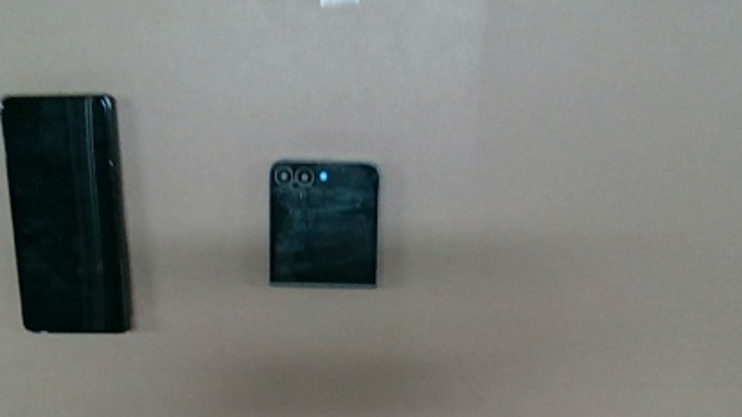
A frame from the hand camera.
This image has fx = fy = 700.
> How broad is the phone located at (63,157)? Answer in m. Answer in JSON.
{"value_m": 0.075}
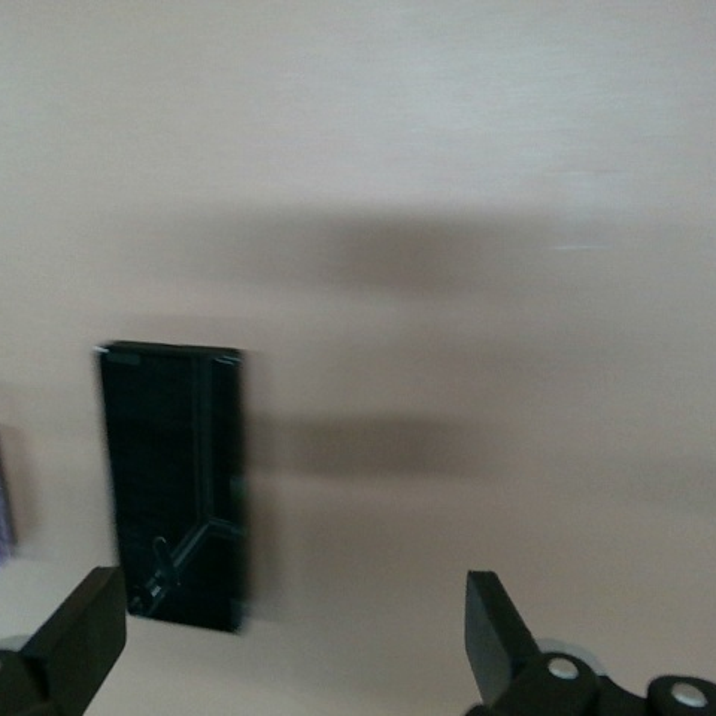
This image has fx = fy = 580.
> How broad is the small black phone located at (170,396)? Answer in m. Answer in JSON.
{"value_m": 0.069}
